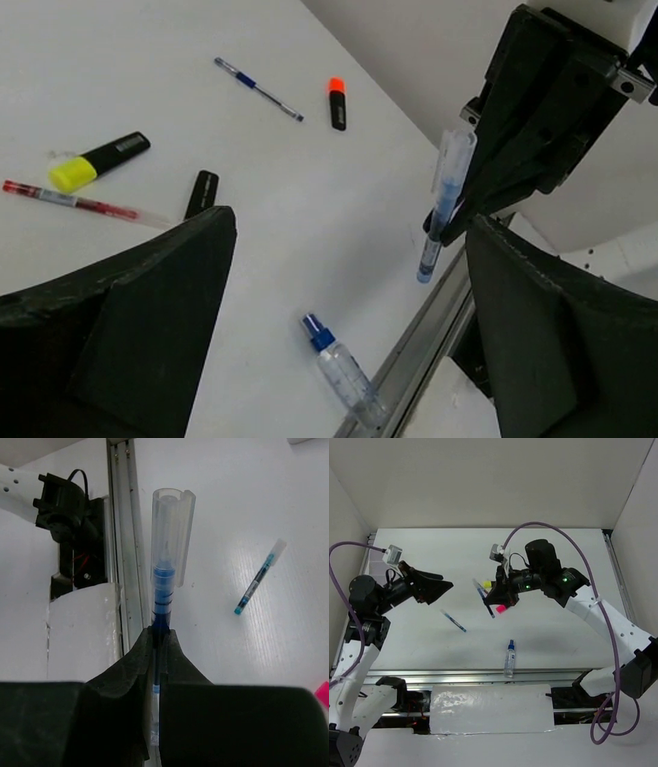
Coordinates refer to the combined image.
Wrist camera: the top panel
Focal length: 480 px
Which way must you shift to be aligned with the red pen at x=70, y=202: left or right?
left
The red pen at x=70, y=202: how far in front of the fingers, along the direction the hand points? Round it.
17cm
